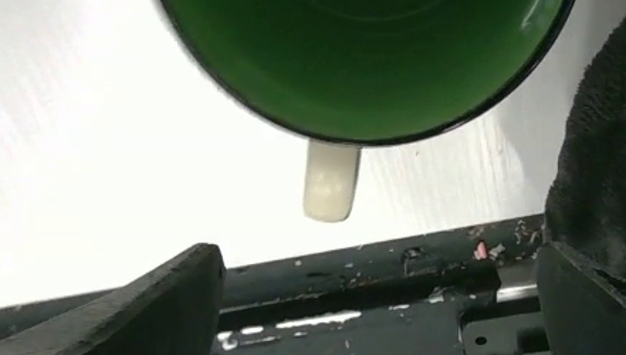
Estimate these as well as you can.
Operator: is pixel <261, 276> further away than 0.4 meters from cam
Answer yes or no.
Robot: no
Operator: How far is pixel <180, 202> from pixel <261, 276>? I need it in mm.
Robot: 58 millimeters
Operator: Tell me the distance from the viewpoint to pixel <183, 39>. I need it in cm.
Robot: 15.1 centimeters
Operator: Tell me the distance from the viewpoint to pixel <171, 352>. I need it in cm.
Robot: 11.4 centimeters
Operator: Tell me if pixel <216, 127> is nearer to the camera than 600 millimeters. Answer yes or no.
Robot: yes
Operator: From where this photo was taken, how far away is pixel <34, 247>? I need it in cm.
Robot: 33.4 centimeters
